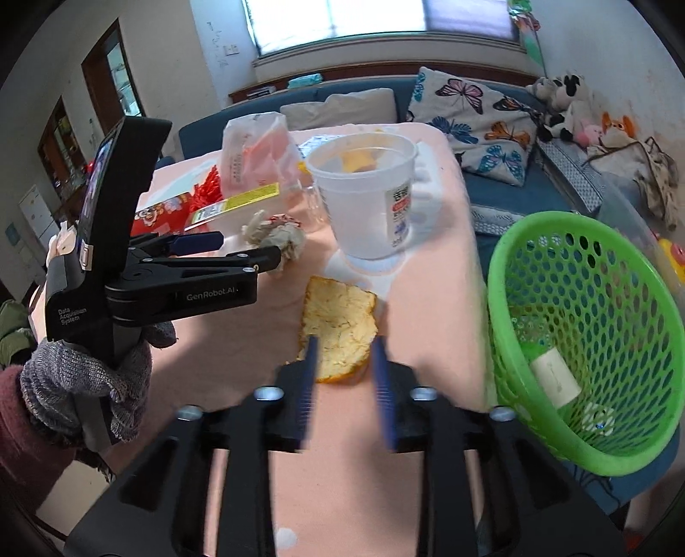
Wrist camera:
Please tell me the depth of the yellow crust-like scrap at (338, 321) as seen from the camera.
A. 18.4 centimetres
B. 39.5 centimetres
A
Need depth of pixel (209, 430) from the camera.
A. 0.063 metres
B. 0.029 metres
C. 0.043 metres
A
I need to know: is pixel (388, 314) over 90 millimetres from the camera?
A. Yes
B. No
A
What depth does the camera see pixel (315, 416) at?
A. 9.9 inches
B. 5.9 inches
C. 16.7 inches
B
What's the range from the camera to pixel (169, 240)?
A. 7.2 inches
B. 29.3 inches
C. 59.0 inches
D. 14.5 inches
A
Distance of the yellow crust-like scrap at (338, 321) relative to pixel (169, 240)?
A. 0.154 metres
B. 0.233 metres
A
